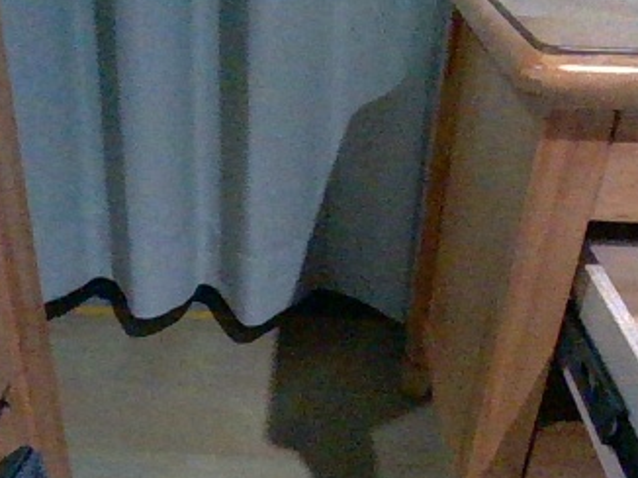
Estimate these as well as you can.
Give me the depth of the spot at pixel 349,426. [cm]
87 centimeters.
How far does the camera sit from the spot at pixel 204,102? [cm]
92 centimeters.
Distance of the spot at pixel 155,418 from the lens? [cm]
87 centimeters.
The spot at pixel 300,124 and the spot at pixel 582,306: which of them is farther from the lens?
The spot at pixel 300,124.
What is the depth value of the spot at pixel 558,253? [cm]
44 centimeters.
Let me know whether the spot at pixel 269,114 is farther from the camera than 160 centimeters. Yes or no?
No.
